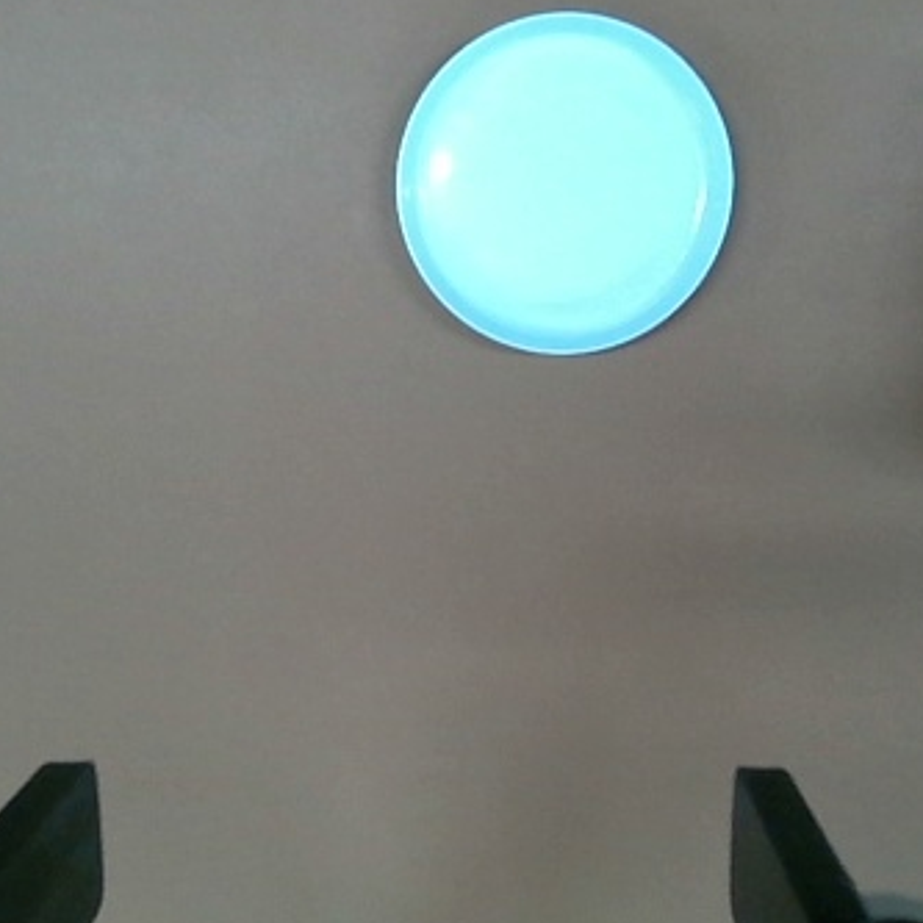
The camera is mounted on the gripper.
The light blue plate at pixel (564, 148) is roughly 18.6 centimetres across.
From the viewpoint of this photo, the light blue plate at pixel (564, 148) is 60.3 centimetres away.
